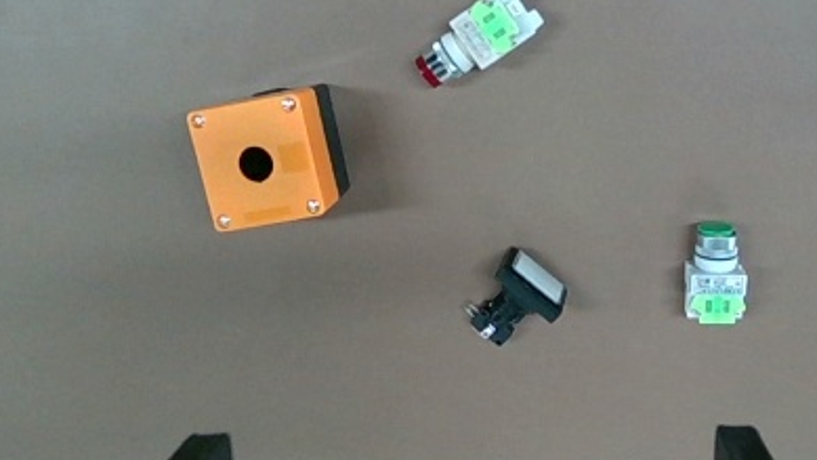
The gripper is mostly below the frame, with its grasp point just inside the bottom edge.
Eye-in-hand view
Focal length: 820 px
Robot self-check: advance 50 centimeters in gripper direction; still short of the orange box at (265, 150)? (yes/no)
no

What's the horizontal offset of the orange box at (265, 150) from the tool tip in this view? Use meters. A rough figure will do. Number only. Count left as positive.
0.15

